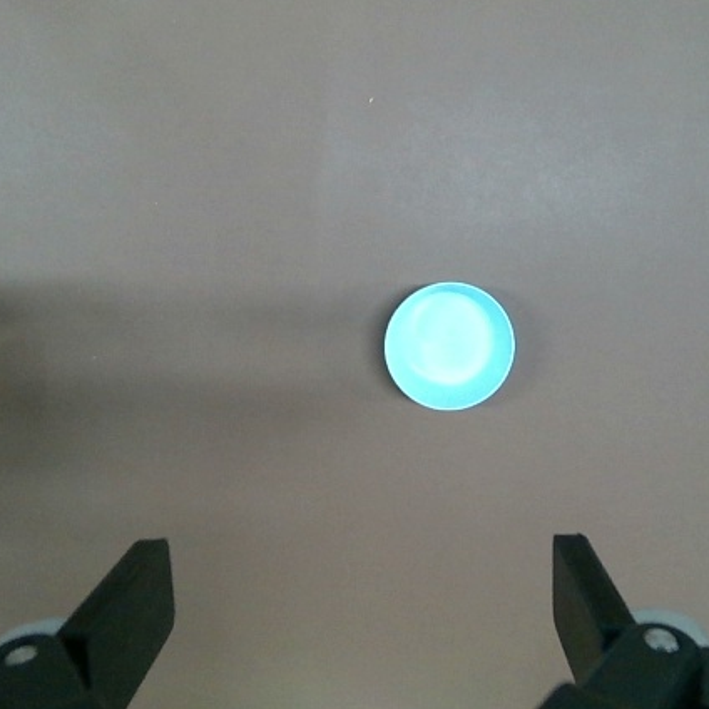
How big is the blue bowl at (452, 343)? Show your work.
True size ≈ 12.2 cm
Edges: (385, 346), (514, 346)
Size in the image = 514 − 385 = 129 px
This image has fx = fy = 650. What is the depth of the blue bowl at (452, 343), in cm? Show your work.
Depth = focal length × true size / size in the image = 650 × 12.2 / 129 = 61.5 cm
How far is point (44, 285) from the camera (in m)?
0.634
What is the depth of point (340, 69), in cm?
61.0
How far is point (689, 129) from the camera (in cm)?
61.5
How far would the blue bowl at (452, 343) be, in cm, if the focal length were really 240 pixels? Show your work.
Depth = focal length × true size / size in the image = 240 × 12.2 / 129 = 22.7 cm
